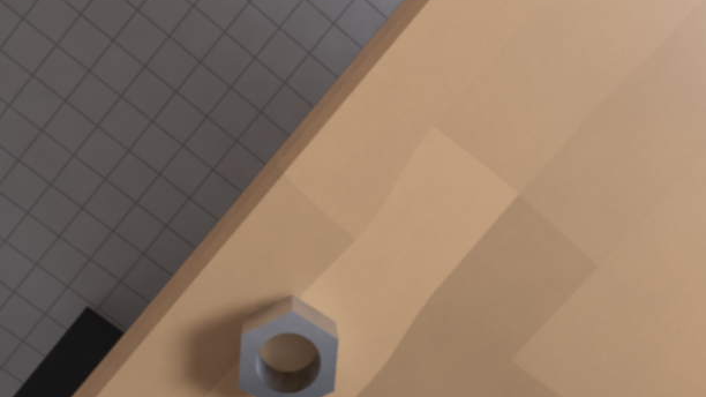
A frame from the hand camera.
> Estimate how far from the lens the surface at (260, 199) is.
Close to 0.146 metres.
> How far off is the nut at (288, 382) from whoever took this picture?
Looks like 0.148 metres.
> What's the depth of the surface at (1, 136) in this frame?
0.839 metres from the camera.
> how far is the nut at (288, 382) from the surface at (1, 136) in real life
Estimated: 0.806 metres.
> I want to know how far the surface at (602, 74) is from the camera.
0.147 metres.
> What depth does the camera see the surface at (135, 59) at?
Maybe 0.835 metres.
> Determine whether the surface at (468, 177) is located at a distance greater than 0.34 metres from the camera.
no
